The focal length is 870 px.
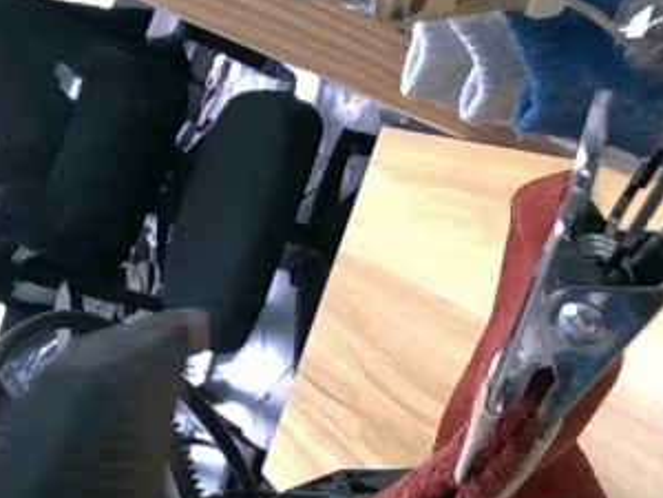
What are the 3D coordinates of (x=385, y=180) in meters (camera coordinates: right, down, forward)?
(0.044, -0.054, 0.685)

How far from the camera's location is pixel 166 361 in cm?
9.7

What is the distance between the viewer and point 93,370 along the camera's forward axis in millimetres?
87

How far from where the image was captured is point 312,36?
1.790ft

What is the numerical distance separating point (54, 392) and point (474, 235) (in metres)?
0.492

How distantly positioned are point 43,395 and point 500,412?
5.6 cm

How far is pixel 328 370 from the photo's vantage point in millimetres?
678

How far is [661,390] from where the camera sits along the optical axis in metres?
0.398

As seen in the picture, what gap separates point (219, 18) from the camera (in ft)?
1.739

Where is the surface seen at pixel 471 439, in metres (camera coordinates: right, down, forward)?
(0.019, 0.025, 0.114)

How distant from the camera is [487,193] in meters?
0.560

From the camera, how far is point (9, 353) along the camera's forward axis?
0.809 ft

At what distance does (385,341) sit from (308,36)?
220mm

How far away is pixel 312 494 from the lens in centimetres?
18.6

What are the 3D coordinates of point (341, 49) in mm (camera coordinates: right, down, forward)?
(7, -128, 553)
